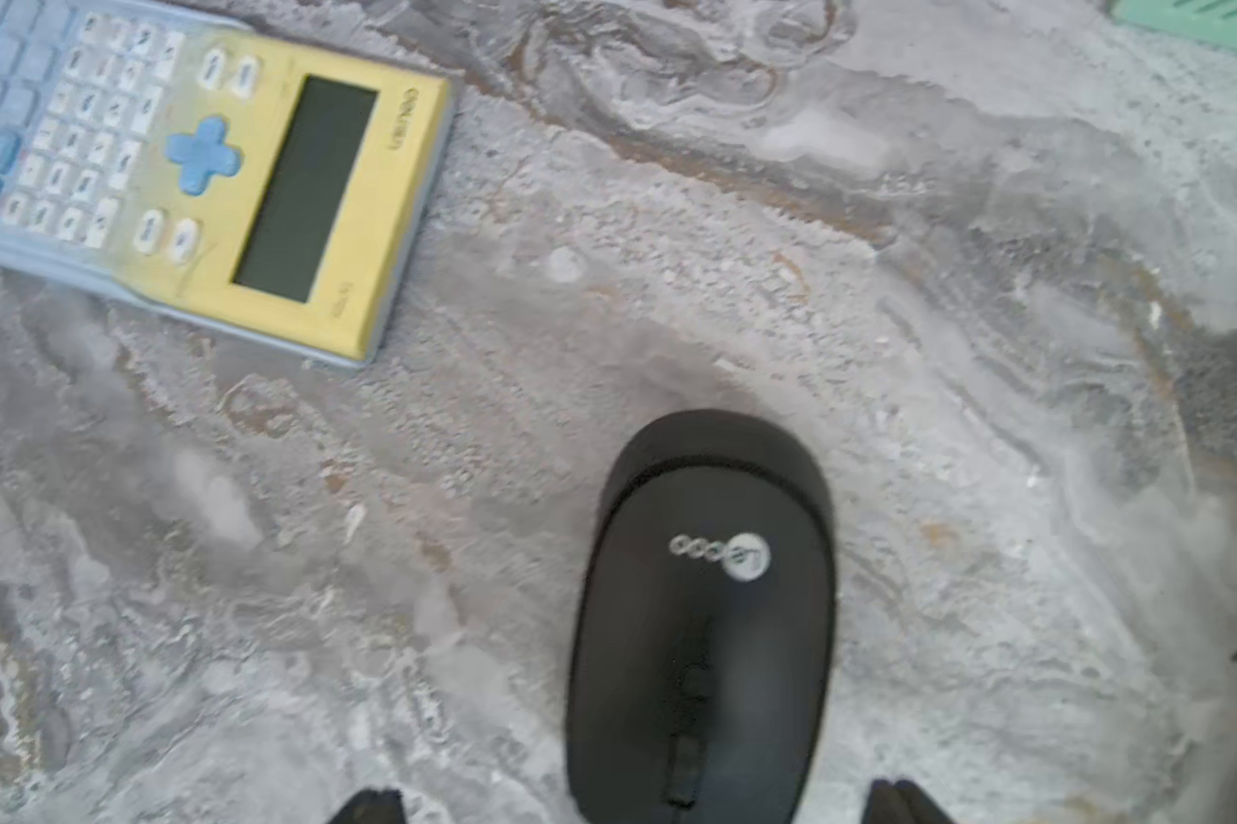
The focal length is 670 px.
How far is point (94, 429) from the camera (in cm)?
18.7
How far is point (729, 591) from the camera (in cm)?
14.1
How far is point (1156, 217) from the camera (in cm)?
17.9
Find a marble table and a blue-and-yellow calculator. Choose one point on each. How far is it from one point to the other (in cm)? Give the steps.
Marble table: at (1040, 339), depth ~ 17.6 cm
Blue-and-yellow calculator: at (142, 155), depth ~ 18.2 cm
Gap in the image plane ~ 24.6 cm
Depth gap = 18.2 - 17.6 = 0.6 cm
Distance = sqrt(gap in the image plane**2 + depth gap**2) = sqrt(24.6**2 + 0.6**2) = 24.6 cm
